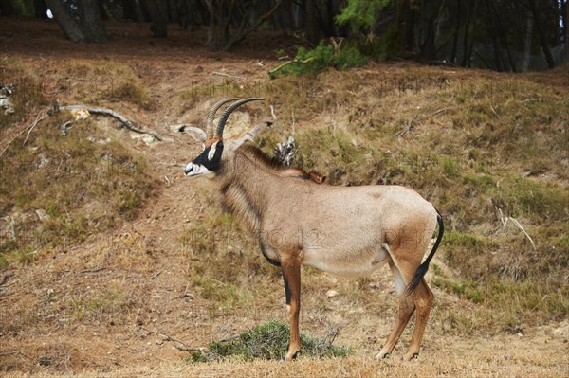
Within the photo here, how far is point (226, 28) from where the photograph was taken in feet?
79.3

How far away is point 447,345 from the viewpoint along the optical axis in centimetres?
1268

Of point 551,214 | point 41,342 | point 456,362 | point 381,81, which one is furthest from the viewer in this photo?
point 381,81

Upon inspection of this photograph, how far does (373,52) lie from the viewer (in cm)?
2188

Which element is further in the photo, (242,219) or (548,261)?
(548,261)

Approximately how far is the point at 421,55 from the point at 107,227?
40.5 feet

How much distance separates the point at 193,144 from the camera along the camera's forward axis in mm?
18531

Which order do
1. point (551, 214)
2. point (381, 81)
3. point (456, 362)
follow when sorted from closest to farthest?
1. point (456, 362)
2. point (551, 214)
3. point (381, 81)

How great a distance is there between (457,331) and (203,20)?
23.4 meters

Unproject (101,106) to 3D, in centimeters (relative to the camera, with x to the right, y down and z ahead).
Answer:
(-452, -204, 1881)

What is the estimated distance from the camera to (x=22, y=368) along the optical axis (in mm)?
11688

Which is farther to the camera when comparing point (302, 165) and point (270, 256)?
point (302, 165)

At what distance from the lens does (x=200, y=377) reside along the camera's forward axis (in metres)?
8.91

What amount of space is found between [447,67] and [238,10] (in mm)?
16004

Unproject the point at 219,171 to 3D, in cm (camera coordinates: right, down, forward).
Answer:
(-92, -24, 1078)

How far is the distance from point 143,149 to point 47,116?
2.44 meters

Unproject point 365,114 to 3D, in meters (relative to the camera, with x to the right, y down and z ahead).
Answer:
(1.98, -1.83, 18.55)

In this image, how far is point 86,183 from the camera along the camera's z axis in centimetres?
1647

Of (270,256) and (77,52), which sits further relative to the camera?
(77,52)

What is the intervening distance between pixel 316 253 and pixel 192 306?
15.8 feet

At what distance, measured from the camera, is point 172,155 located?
18.0 m

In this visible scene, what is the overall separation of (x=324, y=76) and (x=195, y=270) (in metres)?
7.37

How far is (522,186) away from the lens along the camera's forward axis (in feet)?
52.0
